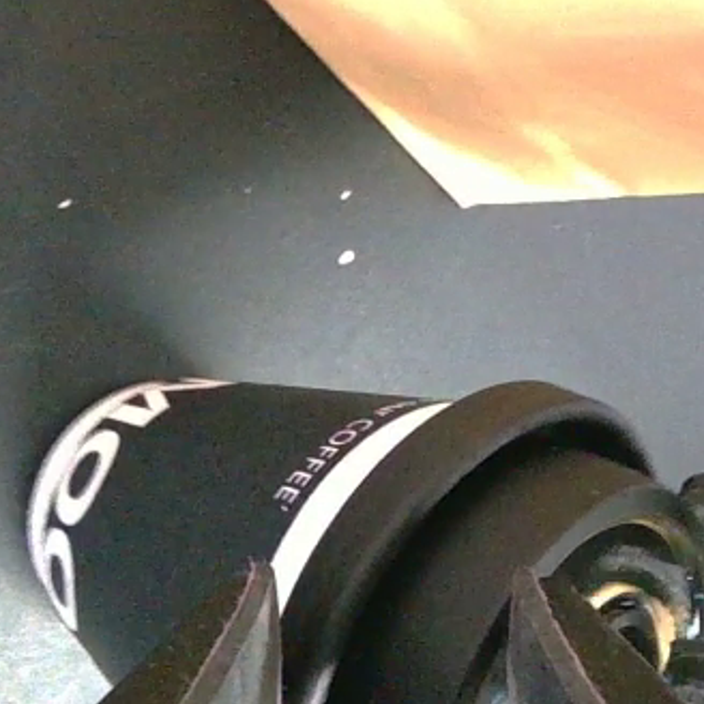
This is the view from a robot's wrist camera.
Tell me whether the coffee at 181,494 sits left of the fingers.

Yes.

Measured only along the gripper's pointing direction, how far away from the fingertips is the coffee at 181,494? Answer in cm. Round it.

Close to 4 centimeters.

